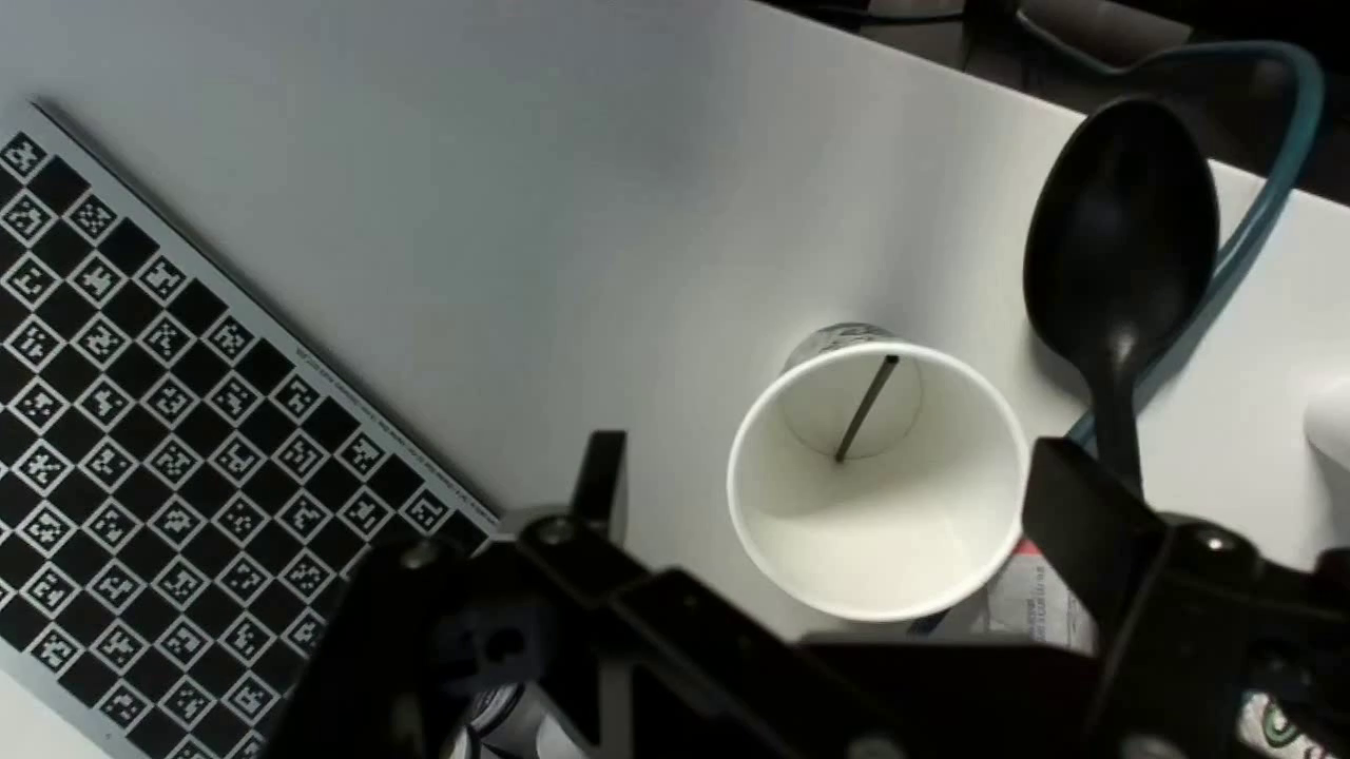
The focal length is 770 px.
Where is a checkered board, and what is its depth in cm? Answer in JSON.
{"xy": [208, 475], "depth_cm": 36.0}
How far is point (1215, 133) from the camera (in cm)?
105.2
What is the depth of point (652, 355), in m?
0.346
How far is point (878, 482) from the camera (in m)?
0.315
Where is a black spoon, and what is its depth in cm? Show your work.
Position in the image: (1122, 240)
Opposite edges: (1025, 258), (1194, 312)
Apparent size = √((1194 - 1025)² + (312 - 258)²) = 177 px
Actual size ≈ 6.4 cm
Depth = focal length × actual size / apparent size = 770 × 6.4 / 177 = 27.8 cm
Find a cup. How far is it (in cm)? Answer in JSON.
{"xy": [879, 530], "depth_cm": 28.2}
